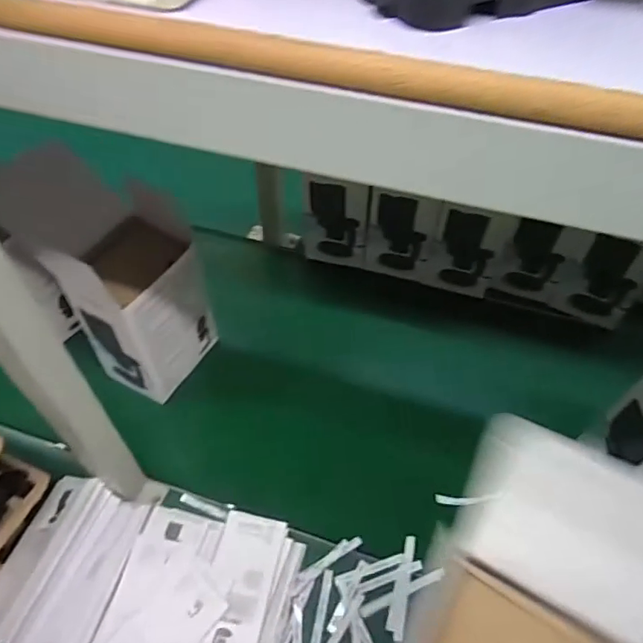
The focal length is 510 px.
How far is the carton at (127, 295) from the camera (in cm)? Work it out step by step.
Opposite edges: (39, 247), (217, 340)
Physical size ~ 29.7 cm
Size in pixels = sqrt((217 - 39)**2 + (340 - 247)**2) = 201 px
Distance = focal length * physical size / size in pixels = 510 * 29.7 / 201 = 75.4 cm
